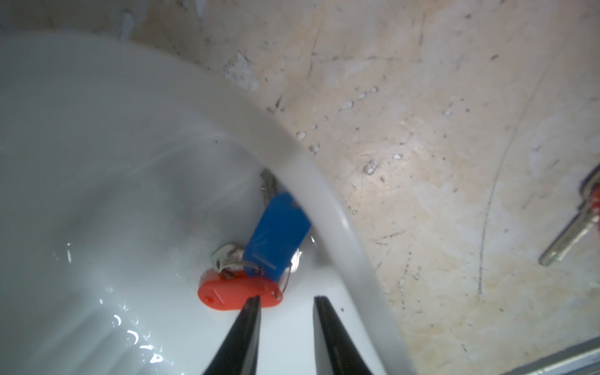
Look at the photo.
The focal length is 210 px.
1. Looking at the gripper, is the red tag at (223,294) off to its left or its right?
left
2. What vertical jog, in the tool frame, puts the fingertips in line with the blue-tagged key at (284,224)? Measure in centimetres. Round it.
up 3cm
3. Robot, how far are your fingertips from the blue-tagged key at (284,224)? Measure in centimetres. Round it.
3cm
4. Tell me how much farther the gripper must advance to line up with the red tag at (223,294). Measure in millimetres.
16mm
